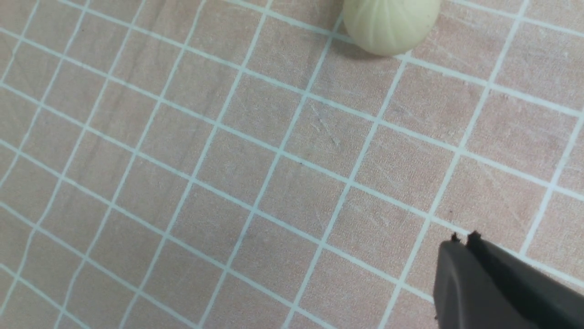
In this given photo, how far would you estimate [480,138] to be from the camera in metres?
0.228

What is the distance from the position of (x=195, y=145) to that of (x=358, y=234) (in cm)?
12.2

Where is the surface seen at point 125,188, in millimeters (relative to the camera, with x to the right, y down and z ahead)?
(-117, 13, 293)

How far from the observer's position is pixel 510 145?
0.734 ft

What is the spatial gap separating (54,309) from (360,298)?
0.743 feet

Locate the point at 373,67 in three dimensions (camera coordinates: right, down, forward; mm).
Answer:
(50, -62, 250)

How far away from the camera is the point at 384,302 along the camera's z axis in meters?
0.230

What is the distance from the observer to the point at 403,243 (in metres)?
0.232

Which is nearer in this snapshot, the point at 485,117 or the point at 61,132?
the point at 485,117

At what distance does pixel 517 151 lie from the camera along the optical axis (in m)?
0.222

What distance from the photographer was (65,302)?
304 millimetres

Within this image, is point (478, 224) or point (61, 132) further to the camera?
point (61, 132)

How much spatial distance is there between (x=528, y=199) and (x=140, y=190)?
24.0 centimetres

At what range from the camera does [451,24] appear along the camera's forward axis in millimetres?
239

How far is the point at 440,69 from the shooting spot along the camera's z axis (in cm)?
23.9

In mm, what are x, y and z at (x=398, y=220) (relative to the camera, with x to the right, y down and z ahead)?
(61, 29, 234)

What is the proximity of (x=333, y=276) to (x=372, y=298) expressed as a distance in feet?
0.080

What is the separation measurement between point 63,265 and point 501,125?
309 mm

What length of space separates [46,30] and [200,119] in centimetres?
16.3

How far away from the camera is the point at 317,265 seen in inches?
9.61
